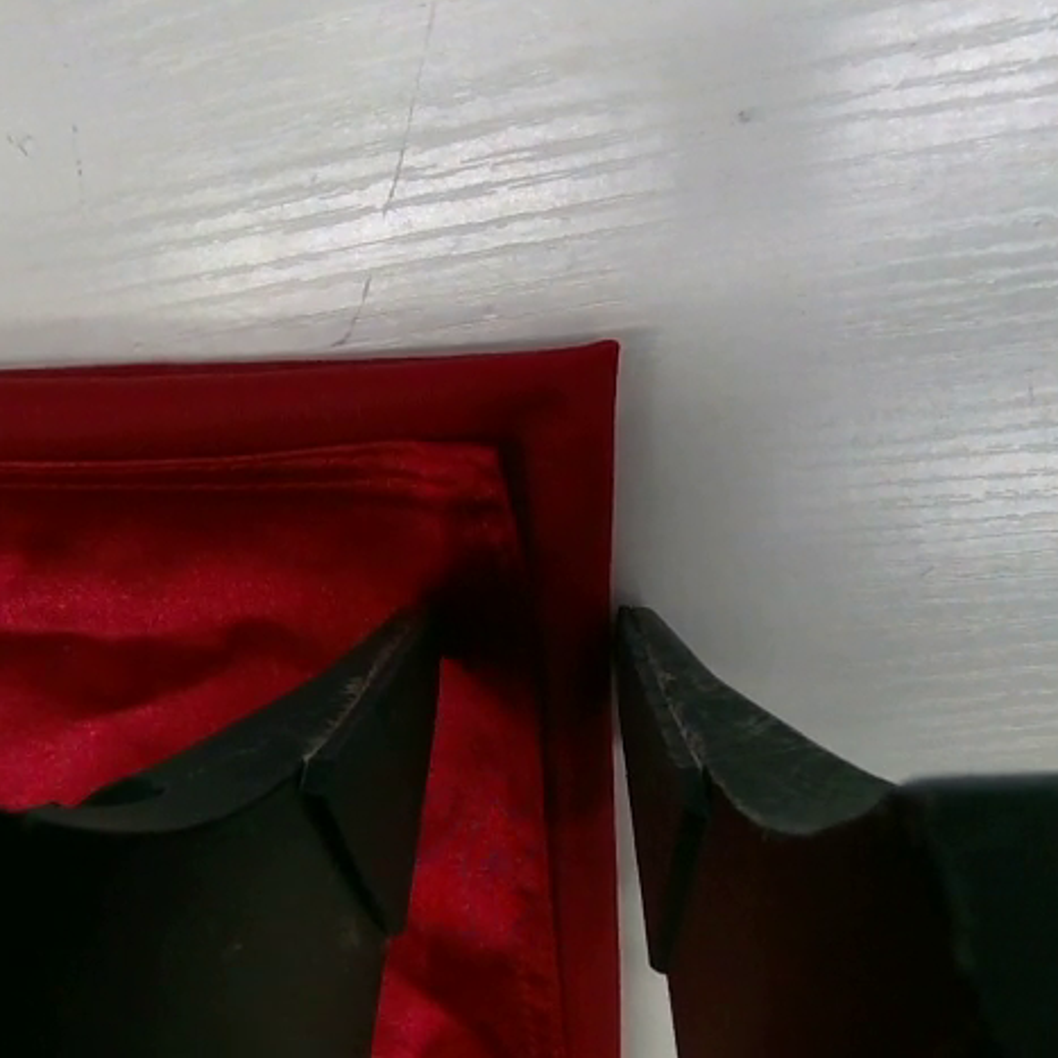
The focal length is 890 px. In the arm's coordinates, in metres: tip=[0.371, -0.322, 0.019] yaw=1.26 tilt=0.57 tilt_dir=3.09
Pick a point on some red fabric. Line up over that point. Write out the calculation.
Red fabric: pixel (87, 565)
Where the gripper would land: (524, 623)
Offset right in the image: about -0.080 m
Offset up in the image: about 0.007 m
Image right, in the arm's axes = (cos(yaw), sin(yaw)) = (cos(1.26), sin(1.26)) = (0.306, 0.952)
Image up, in the arm's axes = (-sin(yaw), cos(yaw)) = (-0.952, 0.306)
Move = offset right * image right + offset up * image up = -0.080 * (0.306, 0.952) + 0.007 * (-0.952, 0.306) = (-0.031, -0.074) m
New position = tip + move = (0.371, -0.322) + (-0.031, -0.074) = (0.340, -0.396) m
Distance to move = sqrt((-0.031)^2 + (-0.074)^2) = 0.080 m
Already lined up (within 0.02 m)? 0.080 >= 0.02, so no
